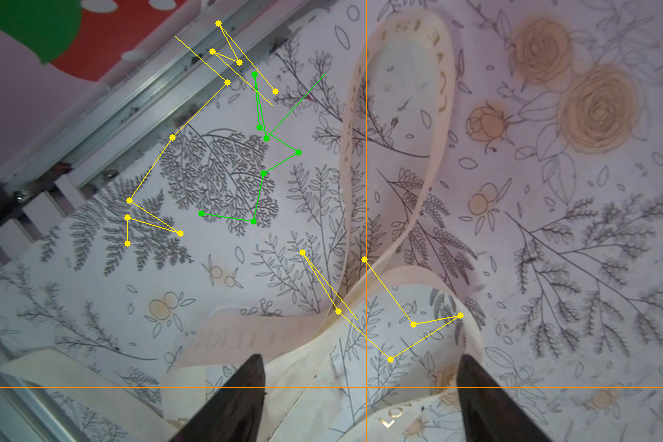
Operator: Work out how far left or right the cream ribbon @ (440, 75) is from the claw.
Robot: 41 millimetres to the right
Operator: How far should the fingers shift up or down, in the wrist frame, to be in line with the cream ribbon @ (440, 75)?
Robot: 90 millimetres up
